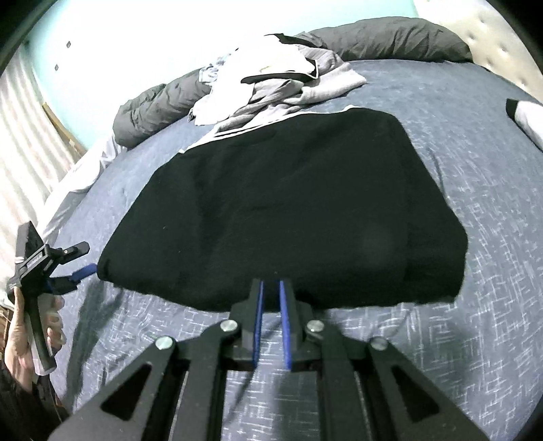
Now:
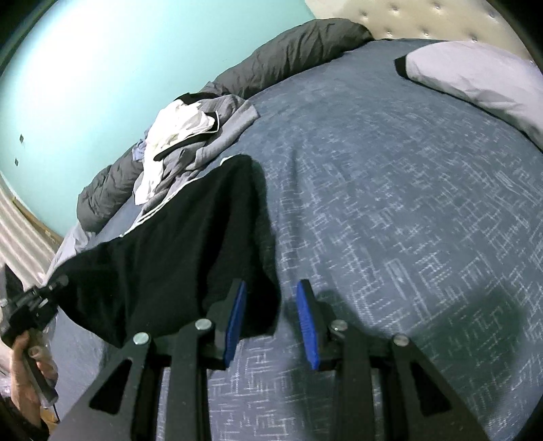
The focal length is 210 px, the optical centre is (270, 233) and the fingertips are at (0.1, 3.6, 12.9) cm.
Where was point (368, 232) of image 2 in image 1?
[512, 234]
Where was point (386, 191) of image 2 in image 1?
[517, 208]
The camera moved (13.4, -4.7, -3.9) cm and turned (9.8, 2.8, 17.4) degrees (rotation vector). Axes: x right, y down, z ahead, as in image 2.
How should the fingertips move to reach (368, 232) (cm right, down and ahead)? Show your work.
Match in image 1: (512, 234)
Lens distortion: too large to triangulate
Estimated depth ≈ 14.2 cm
Right of the camera ≈ 7.2 cm
Down from the camera ≈ -0.1 cm
From the fingertips = (right, down, depth) - fingertips = (7.2, -0.1, 14.2) - (0.1, 3.6, 12.9) = (7.1, -3.7, 1.3) cm
Would the fingertips close on that exact spot? no
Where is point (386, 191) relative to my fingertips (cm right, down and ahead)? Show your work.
Match in image 1: (517, 208)
Lens distortion: too large to triangulate
Estimated depth ≈ 15.3 cm
Right of the camera ≈ 9.6 cm
Down from the camera ≈ -3.5 cm
From the fingertips = (right, down, depth) - fingertips = (9.6, -3.5, 15.3) - (0.1, 3.6, 12.9) = (9.5, -7.1, 2.4) cm
Would the fingertips close on that exact spot? no
